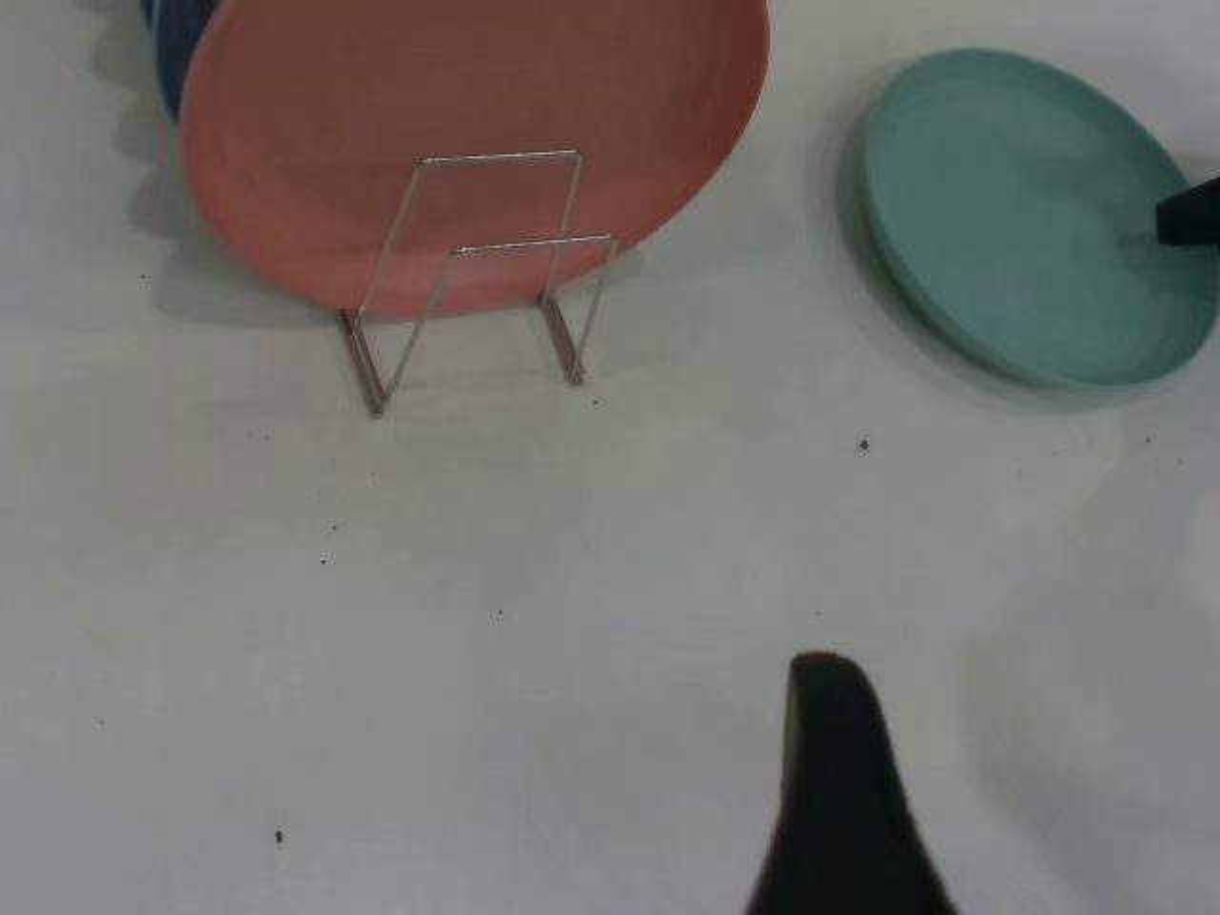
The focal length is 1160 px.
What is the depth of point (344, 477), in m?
0.430
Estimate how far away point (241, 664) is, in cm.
39.2
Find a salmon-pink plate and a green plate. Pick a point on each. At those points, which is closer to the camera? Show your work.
Salmon-pink plate: at (319, 100), depth: about 37.7 cm
Green plate: at (1015, 189), depth: about 59.2 cm
Depths: 37.7 < 59.2
Answer: salmon-pink plate
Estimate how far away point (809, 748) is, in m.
0.104
